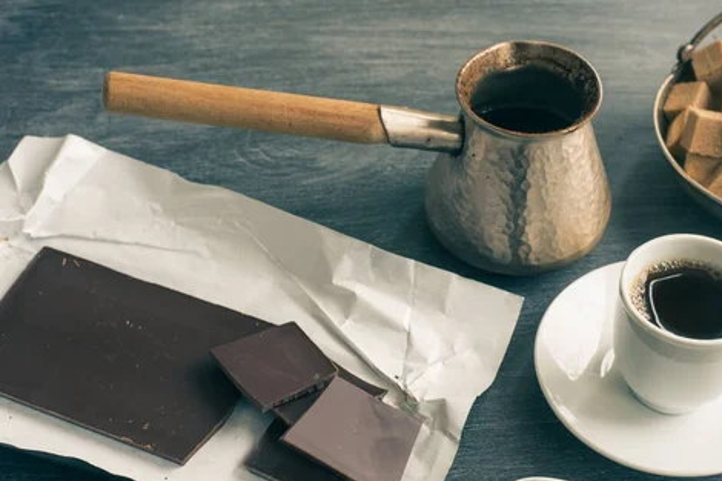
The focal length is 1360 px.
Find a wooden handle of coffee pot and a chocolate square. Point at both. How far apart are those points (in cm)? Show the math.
Wooden handle of coffee pot: at (241, 106), depth: about 55.1 cm
Chocolate square: at (357, 437), depth: about 52.0 cm
Offset across the image: about 13.9 cm
Depth offset = 55.1 - 52.0 = 3.1 cm
Straight-line distance = sqrt(offset across the image^2 + depth offset^2) = sqrt(13.9^2 + 3.1^2) = 14.2 cm
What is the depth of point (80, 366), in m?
0.549
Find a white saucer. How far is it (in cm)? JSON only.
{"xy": [642, 426], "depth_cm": 53.2}
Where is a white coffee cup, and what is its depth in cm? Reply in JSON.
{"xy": [685, 357], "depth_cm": 50.3}
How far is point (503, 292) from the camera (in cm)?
57.6
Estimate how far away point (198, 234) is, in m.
0.602
